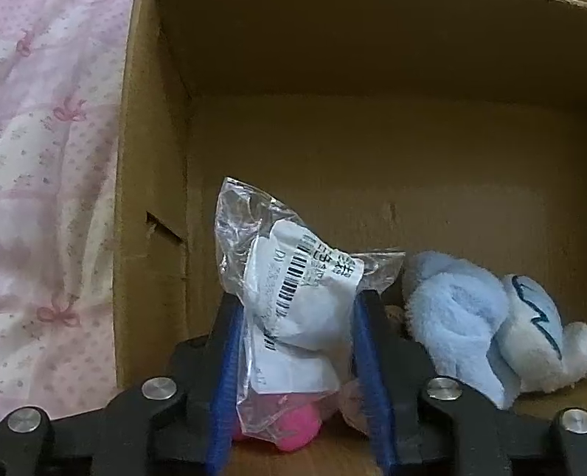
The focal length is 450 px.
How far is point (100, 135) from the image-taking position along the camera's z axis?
0.865ft

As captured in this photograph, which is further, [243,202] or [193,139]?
[193,139]

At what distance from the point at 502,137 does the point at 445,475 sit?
8.97 inches

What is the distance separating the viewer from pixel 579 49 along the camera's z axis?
0.587ft

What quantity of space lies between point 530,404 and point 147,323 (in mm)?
193

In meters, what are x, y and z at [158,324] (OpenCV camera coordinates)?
(-0.049, 0.032, 0.160)

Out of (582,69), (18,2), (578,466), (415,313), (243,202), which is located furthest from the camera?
(18,2)

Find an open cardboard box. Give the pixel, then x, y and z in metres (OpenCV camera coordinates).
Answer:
(453,153), at (0.090, -0.046, 0.242)

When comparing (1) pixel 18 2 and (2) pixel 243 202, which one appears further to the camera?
(1) pixel 18 2

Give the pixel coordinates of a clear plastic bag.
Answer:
[290, 293]

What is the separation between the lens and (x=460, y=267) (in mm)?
185

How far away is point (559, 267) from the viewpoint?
238 millimetres

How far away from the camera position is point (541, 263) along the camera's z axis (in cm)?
23.7

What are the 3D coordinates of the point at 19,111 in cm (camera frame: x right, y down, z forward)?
(-18.4, -7.9, 25.5)

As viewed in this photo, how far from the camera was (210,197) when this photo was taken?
0.749 ft

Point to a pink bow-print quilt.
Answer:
(9, 124)

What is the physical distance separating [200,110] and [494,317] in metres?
0.177

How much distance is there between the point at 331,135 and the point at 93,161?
0.144m

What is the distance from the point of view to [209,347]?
9.7cm

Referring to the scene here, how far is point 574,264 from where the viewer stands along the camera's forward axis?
0.239 metres
